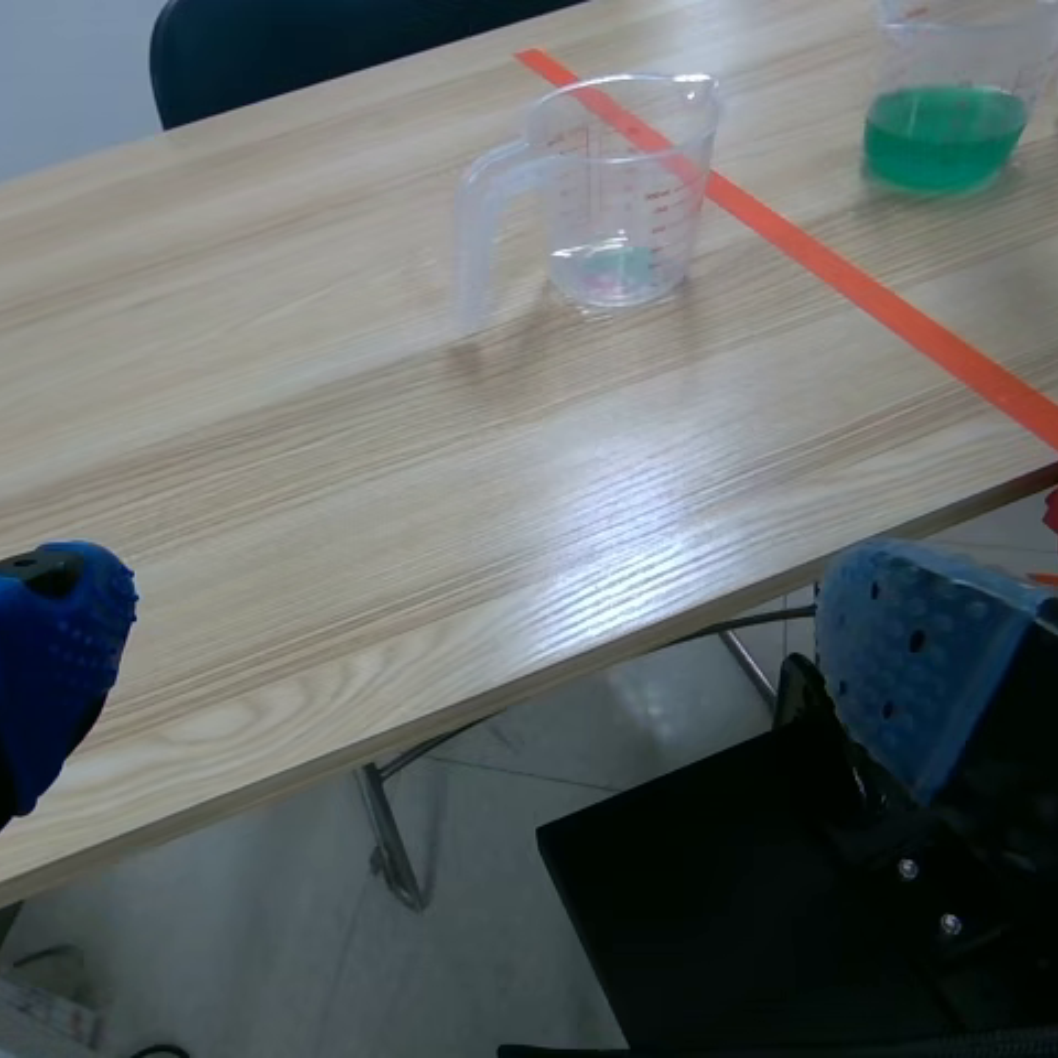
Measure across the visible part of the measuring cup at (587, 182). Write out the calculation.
True span: about 11.0 cm
Endpoints: (587, 82), (587, 305)
Span in pixels = 305 - 82 = 223 px
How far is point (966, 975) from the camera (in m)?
0.407
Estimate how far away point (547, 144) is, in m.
0.435
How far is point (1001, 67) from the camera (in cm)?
42.4
